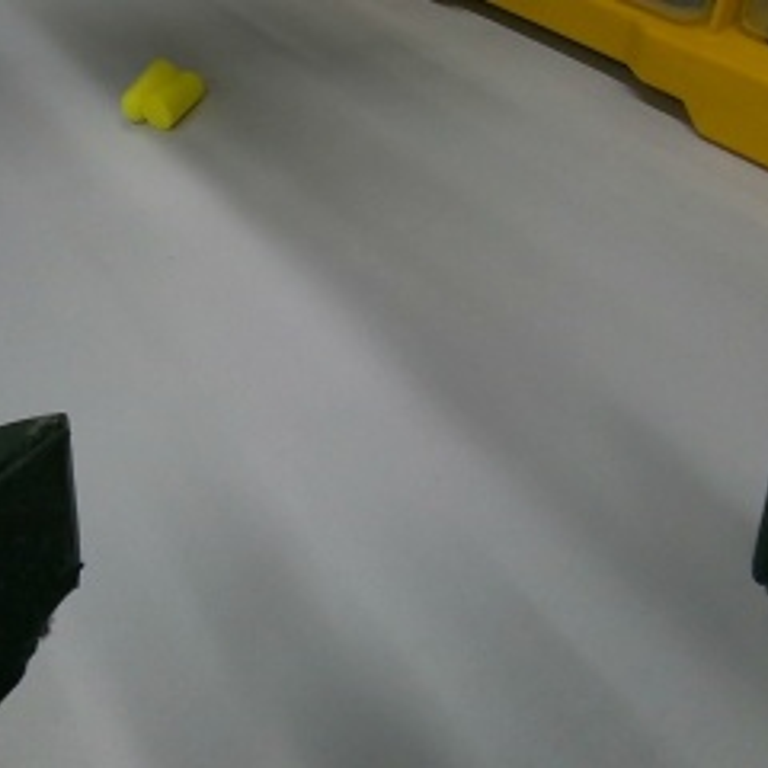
Is the width of the small yellow foam earplug above 4.8 cm?
(A) No (B) Yes
=> A
